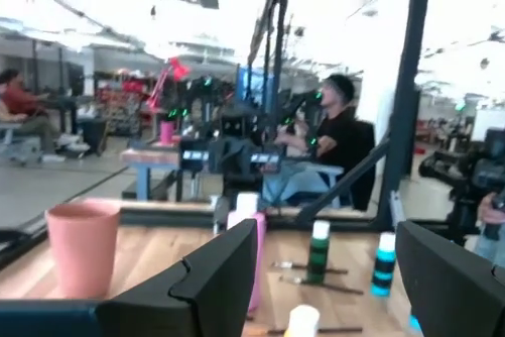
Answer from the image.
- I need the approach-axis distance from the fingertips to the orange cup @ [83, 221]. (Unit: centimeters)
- 26.8 centimeters
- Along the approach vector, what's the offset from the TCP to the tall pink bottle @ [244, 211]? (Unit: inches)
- 11.9 inches
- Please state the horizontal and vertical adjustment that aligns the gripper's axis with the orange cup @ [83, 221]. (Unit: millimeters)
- 282 millimeters left, 127 millimeters down
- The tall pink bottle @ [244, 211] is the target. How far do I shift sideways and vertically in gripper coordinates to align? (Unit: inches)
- 3.3 inches left, 5.0 inches down
